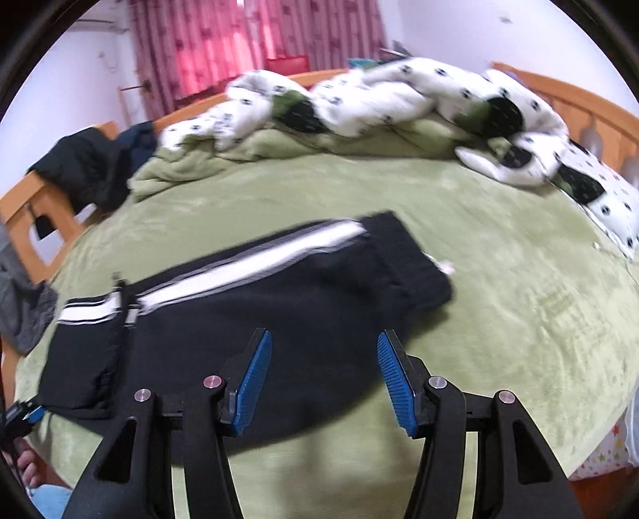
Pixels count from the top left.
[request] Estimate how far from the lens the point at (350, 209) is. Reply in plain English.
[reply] In this image, the depth of the point at (350, 209) is roughly 42.3 centimetres.
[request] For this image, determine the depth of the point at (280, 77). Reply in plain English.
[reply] Looking through the camera, the point at (280, 77) is about 57.8 centimetres away.
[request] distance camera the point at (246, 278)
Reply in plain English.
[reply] Seen from the camera, the point at (246, 278) lies at a depth of 29.1 centimetres.
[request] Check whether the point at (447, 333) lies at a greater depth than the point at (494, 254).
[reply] no
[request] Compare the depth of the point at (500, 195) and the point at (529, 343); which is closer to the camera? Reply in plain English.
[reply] Between the point at (500, 195) and the point at (529, 343), the one more in the foreground is the point at (529, 343).
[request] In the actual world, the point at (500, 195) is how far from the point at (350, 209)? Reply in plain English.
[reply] Taking depth into account, the point at (500, 195) and the point at (350, 209) are 33.9 centimetres apart.
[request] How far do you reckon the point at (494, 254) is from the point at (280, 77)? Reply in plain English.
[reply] distance from the point at (494, 254) to the point at (280, 77) is roughly 74.9 centimetres
